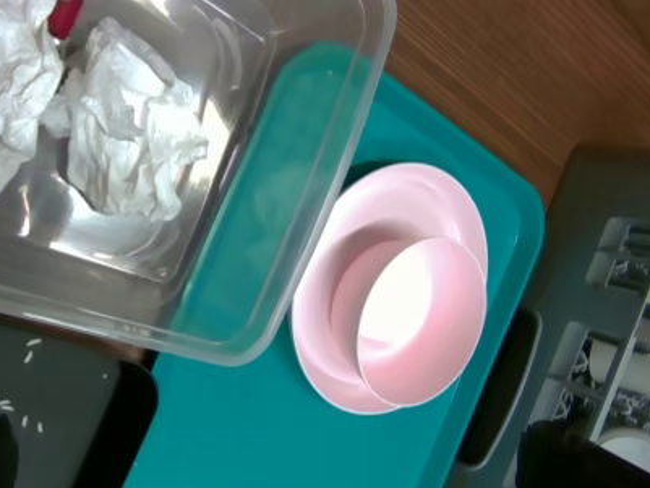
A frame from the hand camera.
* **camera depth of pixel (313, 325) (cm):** 37.7
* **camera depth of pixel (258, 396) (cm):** 36.0
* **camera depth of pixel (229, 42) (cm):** 30.4
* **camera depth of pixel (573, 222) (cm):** 50.1
